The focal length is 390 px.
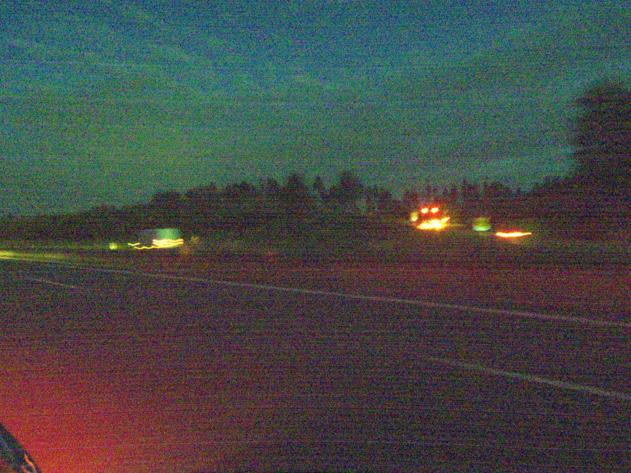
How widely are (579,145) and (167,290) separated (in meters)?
48.6

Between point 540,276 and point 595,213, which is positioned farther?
point 595,213

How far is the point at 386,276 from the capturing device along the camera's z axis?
10.8m

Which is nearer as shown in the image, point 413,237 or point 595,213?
point 413,237

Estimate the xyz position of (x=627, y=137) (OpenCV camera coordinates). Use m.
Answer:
(31.12, -9.61, 39.86)

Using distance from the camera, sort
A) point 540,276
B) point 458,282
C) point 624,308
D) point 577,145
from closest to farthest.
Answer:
point 624,308 < point 540,276 < point 458,282 < point 577,145

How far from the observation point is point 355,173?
50.0 meters

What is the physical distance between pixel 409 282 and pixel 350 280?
1816mm

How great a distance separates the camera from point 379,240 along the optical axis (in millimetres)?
36904

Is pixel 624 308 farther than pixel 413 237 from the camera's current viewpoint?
No

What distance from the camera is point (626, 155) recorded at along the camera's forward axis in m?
41.8

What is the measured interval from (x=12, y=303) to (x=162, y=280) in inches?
207

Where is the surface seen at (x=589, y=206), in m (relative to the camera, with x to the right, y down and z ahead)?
(31.64, -3.40, 46.05)

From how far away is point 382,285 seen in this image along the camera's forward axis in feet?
35.2

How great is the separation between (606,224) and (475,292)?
43.5 m

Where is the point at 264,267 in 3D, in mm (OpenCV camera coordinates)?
(-1841, 1089, 14057)

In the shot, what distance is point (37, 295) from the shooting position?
10.9m

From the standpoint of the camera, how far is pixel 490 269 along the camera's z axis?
912cm

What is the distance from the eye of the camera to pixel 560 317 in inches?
270

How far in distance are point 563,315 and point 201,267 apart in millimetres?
13265

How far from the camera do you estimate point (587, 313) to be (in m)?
7.19

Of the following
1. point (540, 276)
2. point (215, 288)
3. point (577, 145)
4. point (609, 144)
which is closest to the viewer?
point (540, 276)

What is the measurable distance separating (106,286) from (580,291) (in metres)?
13.2
